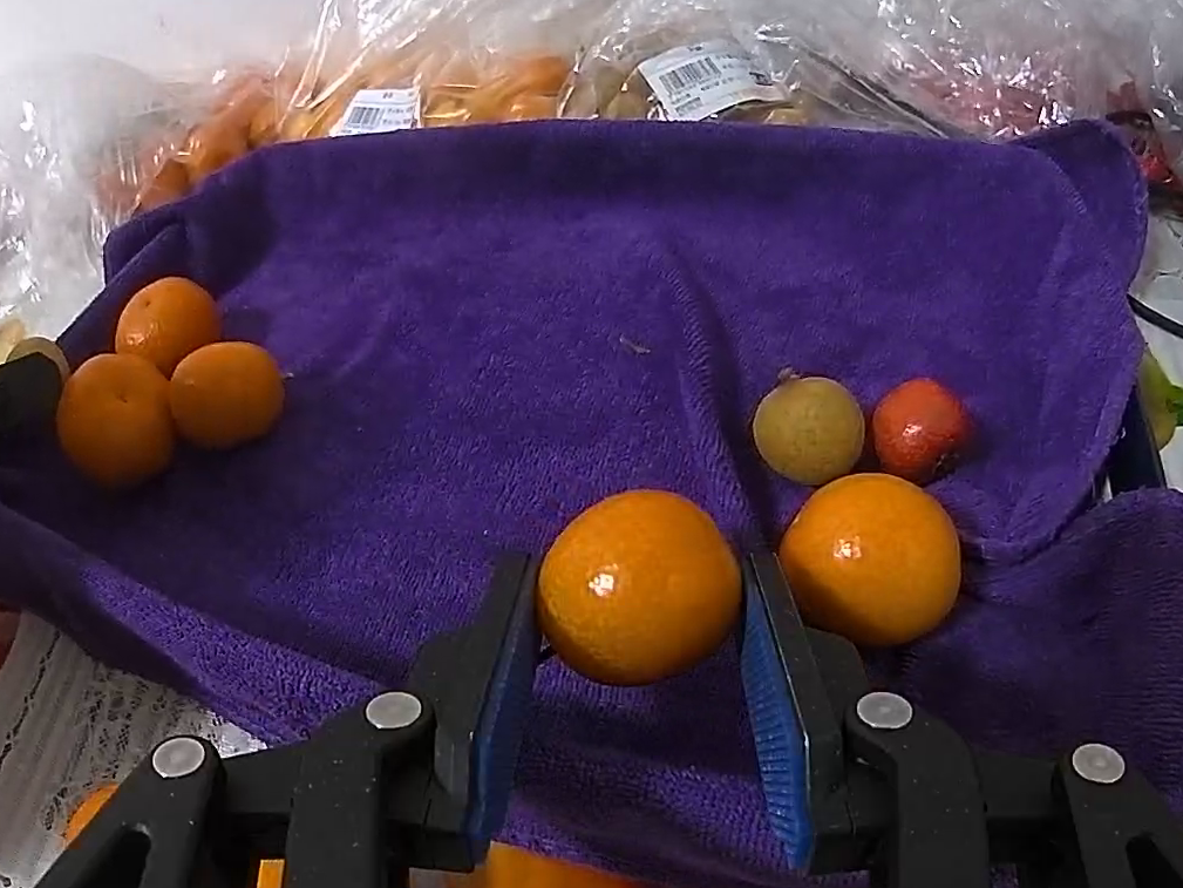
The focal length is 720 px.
Operator: If I put my fingers on the right side of the yellow fruit seen at (869, 553), from the camera's view, are they between the yellow fruit seen at (869, 553) and the small round orange fruit seen at (640, 584)?
Robot: no
Operator: If the wrist camera were rolled a full turn about its viewing axis before the shot, which side of the small round orange fruit seen at (640, 584) would the yellow fruit seen at (869, 553) appear on, right or left?
Robot: right
Operator: In a depth map where nearer surfaces are rendered brighter, which of the small round orange fruit seen at (640, 584) or the yellow-green fruit seen at (810, 425) would appear brighter?
Robot: the small round orange fruit
